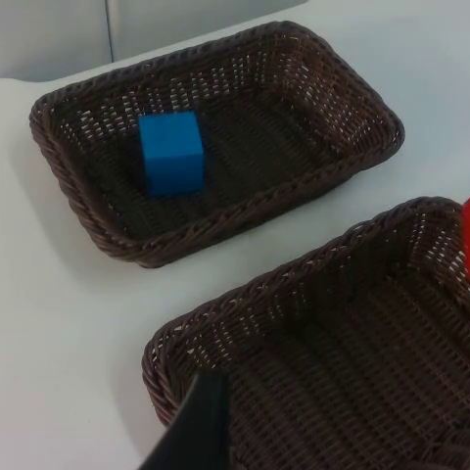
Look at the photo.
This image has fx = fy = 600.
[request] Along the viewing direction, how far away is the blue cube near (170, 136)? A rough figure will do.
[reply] 51 cm
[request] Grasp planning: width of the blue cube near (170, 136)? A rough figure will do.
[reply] 5 cm
